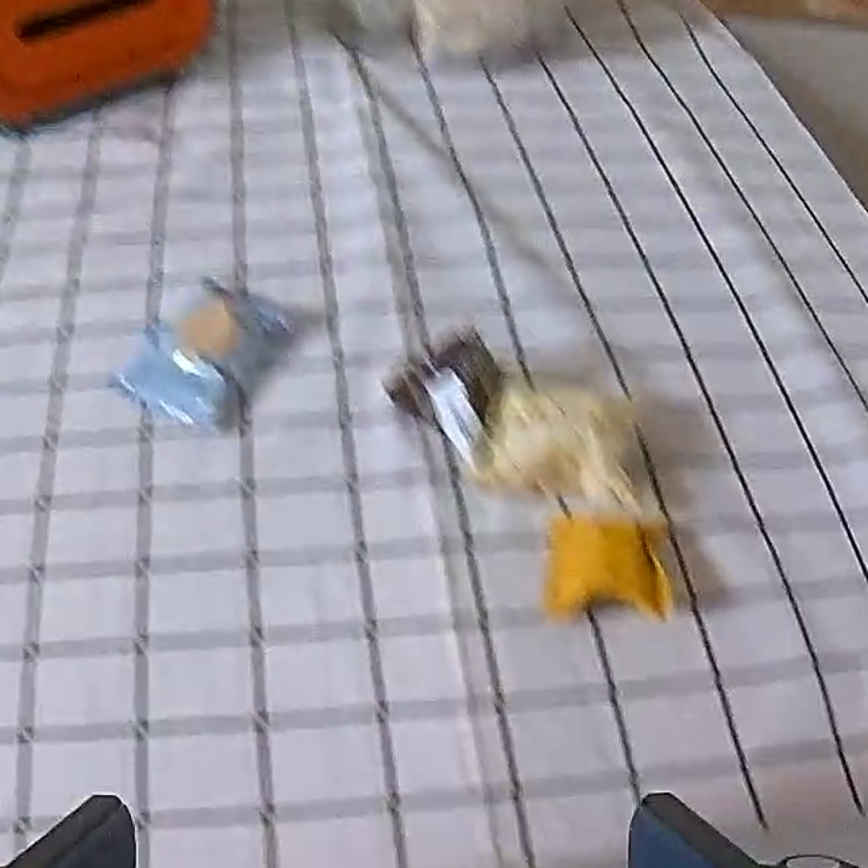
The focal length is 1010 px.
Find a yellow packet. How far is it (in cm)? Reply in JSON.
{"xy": [605, 564], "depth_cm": 41.5}
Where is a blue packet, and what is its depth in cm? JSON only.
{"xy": [207, 358], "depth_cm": 48.3}
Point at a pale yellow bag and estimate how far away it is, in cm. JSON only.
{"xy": [558, 443], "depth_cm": 42.6}
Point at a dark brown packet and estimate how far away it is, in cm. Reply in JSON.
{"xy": [446, 382], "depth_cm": 45.2}
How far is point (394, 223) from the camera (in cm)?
56.8
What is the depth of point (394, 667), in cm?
40.8
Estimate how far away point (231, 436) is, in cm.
47.3
